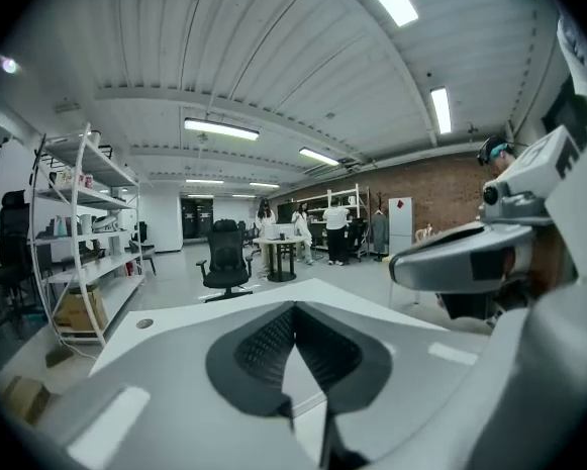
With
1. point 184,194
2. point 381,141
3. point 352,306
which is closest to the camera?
point 352,306

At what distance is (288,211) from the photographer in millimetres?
4351

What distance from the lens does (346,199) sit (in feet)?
12.77

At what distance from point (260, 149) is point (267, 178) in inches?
72.08

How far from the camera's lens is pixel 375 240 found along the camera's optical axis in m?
3.06

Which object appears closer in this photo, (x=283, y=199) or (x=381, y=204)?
(x=381, y=204)

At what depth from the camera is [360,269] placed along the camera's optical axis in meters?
2.68

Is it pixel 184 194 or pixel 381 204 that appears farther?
pixel 184 194

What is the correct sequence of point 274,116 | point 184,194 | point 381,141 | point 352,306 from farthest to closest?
1. point 184,194
2. point 381,141
3. point 274,116
4. point 352,306

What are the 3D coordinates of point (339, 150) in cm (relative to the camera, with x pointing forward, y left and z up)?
(273.8, -93.6, 171.2)

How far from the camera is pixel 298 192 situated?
492.5cm

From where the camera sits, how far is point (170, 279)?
2.24 meters

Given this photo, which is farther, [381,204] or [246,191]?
[246,191]

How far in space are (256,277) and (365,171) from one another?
11.854 ft

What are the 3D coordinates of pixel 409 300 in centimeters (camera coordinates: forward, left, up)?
(144.2, -134.4, -77.9)

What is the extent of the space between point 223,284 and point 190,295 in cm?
96.1

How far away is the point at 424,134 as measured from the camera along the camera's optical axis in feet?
6.48

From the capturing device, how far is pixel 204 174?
4.23 metres

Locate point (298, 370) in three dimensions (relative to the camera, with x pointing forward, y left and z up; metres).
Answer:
(0.206, -0.007, -0.225)

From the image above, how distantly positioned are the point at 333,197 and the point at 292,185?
5.018ft

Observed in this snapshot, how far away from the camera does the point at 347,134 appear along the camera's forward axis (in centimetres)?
244.2

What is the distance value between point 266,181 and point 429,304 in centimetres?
509.8

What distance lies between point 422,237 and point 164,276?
3.83 m
